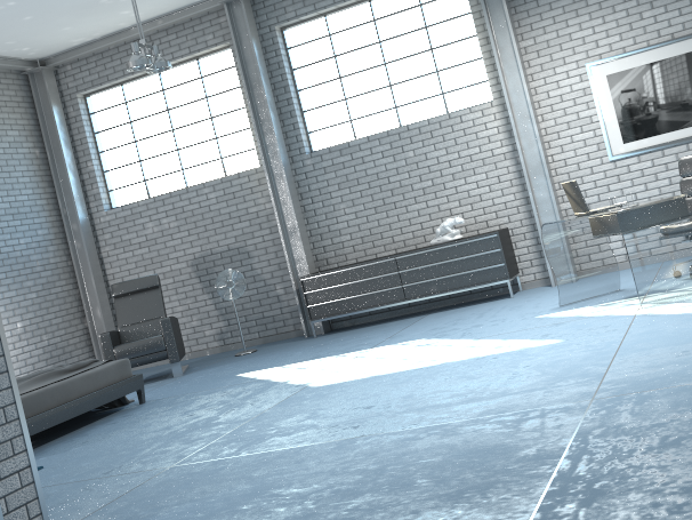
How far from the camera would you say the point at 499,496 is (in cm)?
365

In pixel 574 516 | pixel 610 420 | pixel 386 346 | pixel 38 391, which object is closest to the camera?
pixel 574 516

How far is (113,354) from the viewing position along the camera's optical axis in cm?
1041

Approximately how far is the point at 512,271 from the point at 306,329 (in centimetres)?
243

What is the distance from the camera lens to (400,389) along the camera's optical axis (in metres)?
6.42

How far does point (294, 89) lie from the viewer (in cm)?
1151

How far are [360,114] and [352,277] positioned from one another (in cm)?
189

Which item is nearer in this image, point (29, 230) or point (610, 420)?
point (610, 420)

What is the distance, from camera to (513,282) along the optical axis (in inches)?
424

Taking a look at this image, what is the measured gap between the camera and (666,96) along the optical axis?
10.0 metres

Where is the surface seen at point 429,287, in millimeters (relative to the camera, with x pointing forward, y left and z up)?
(10555, -867, -281)

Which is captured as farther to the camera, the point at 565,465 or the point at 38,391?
the point at 38,391

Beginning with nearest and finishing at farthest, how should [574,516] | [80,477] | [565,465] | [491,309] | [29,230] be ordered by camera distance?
[574,516] → [565,465] → [80,477] → [491,309] → [29,230]

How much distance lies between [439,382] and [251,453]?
139 cm

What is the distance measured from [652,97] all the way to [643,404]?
6240 millimetres

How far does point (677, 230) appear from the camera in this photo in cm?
743

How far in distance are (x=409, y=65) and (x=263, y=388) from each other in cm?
460

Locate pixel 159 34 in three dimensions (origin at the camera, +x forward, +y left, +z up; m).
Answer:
(11.91, 2.23, 2.68)

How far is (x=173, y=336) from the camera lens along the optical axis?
34.3 ft

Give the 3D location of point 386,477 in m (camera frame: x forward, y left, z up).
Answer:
(4.30, -0.17, -0.91)

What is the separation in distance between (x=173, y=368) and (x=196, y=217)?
2232 millimetres

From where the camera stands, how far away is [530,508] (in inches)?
135

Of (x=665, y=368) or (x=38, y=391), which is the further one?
(x=38, y=391)
